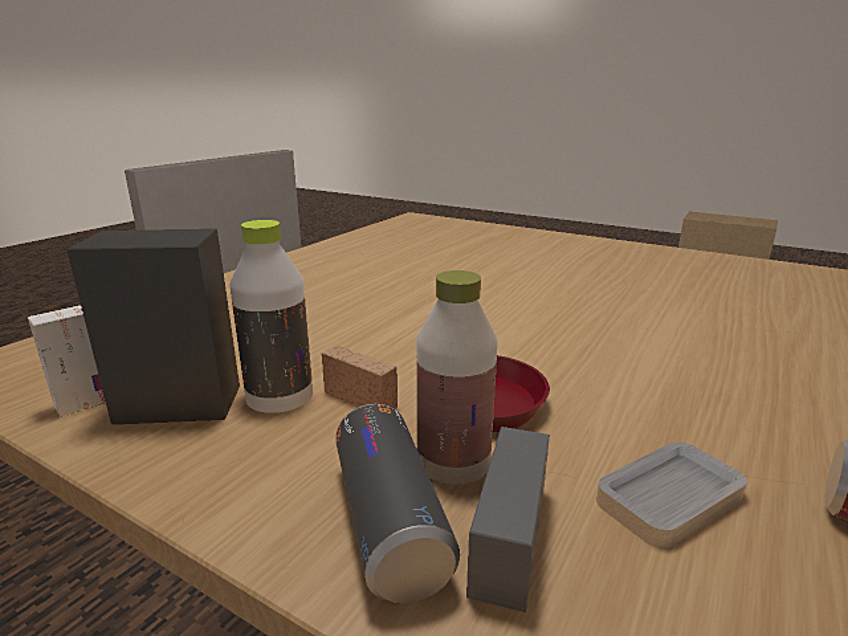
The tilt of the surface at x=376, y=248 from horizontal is 0 deg.
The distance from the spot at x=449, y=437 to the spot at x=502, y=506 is 3.3 inches.
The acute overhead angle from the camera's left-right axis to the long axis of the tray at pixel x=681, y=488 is 32 deg.
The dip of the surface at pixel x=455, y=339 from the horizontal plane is 62 deg.
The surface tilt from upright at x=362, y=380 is 0 deg.
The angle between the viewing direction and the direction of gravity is 67 deg.
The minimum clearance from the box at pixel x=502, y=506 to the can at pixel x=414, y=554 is 0.2 inches.
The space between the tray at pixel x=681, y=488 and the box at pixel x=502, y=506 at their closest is 1.4 inches.
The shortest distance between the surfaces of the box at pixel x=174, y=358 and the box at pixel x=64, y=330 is 0.7 inches.
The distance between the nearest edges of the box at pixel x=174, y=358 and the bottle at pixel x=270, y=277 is 0.4 inches.
